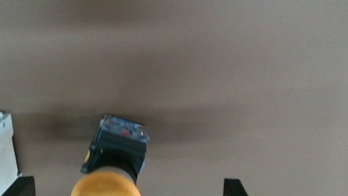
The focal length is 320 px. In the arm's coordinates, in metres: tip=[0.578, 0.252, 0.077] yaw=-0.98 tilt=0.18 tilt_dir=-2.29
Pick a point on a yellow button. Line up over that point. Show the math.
Yellow button: at (107, 189)
Where the gripper would land: (132, 173)
Error right in the picture ≈ -0.013 m
Error up in the picture ≈ -0.003 m
Picture right, in the arm's axes = (cos(yaw), sin(yaw)) = (cos(-0.98), sin(-0.98)) = (0.557, -0.830)
Picture up, in the arm's axes = (-sin(yaw), cos(yaw)) = (0.830, 0.557)
Move = error right × picture right + error up × picture up = -0.013 × (0.557, -0.830) + (-0.003) × (0.830, 0.557) = (-0.010, 0.009) m
Goal = tip + move = (0.578, 0.252) + (-0.010, 0.009) = (0.568, 0.261) m
Length of the move = √((-0.010)² + 0.009²) = 0.013 m
Lined up before the move (within 0.02 m)? 0.013 < 0.02, so yes
